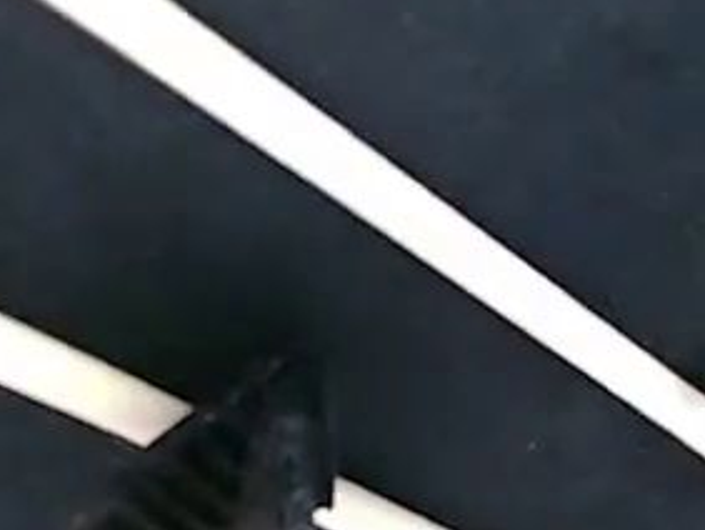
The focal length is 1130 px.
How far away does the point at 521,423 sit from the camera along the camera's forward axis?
0.140 metres

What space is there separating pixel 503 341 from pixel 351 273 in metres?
0.022

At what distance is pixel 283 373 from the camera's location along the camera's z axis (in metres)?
0.124

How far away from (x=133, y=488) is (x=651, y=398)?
68 mm

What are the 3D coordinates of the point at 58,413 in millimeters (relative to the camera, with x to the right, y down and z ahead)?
(-31, 16, 124)

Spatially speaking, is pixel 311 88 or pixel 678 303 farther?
pixel 678 303

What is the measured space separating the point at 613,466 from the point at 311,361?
0.046 meters

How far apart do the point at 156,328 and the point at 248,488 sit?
23 millimetres

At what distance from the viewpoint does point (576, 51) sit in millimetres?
114

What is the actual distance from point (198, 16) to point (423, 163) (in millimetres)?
28

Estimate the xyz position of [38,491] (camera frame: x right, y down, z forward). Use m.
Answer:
(-0.035, 0.025, 0.129)

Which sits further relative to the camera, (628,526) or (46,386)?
(628,526)

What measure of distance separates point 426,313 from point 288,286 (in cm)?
1.6

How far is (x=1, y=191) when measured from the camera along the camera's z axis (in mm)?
111

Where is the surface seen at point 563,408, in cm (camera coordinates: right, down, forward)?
(2.6, 1.8, 14.0)

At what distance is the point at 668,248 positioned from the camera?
5.10 inches

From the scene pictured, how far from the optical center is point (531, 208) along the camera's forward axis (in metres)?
0.123

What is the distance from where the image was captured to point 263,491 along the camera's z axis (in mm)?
111

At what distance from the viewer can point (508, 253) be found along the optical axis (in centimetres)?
12.6

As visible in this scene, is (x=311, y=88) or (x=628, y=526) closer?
(x=311, y=88)

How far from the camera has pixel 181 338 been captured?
124 millimetres
